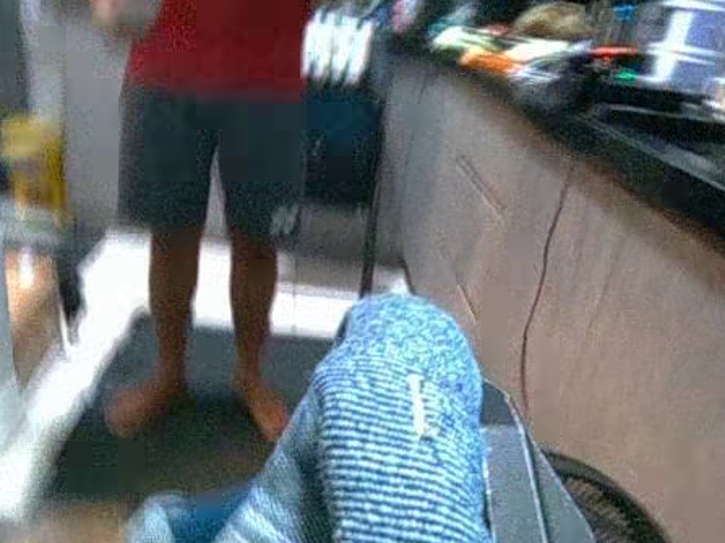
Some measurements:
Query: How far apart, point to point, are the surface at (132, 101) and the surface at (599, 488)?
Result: 37.2in
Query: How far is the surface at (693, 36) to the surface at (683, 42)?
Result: 0.7in
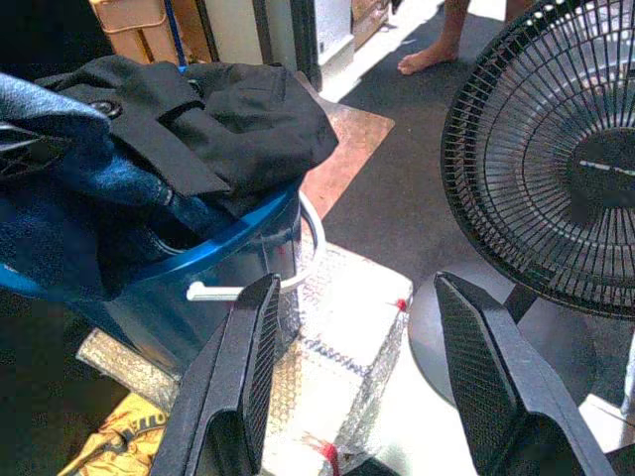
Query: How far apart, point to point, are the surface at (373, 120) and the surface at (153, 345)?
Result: 33.9in
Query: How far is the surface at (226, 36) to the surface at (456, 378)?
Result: 44.2in
